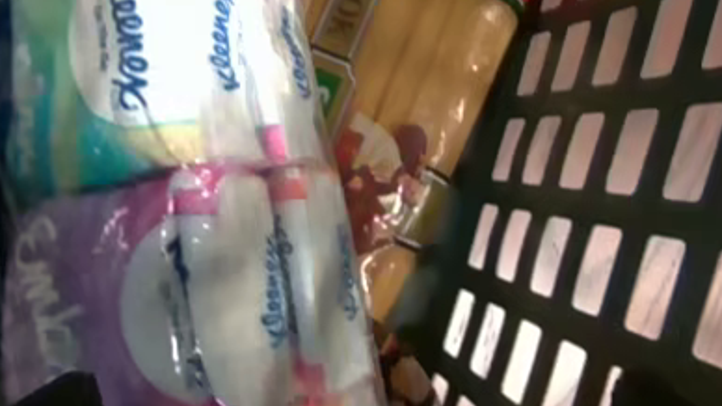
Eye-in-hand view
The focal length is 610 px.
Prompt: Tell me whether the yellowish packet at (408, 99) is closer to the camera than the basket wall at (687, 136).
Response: no

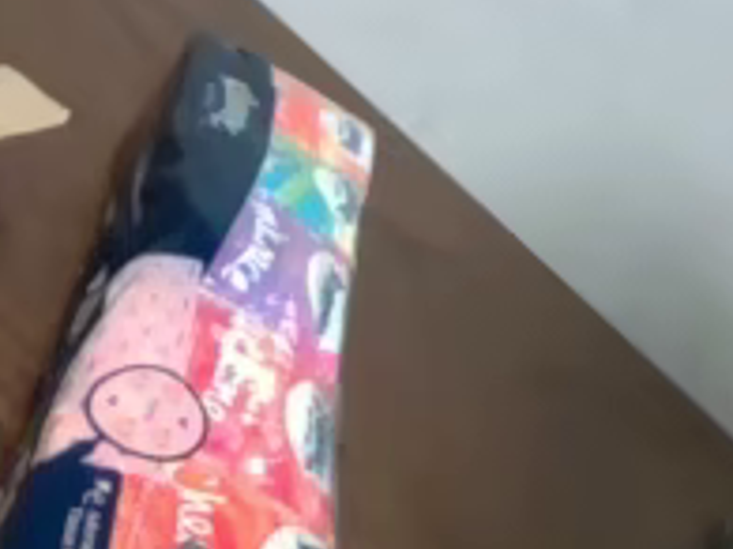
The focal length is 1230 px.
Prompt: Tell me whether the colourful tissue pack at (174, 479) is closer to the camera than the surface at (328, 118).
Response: yes

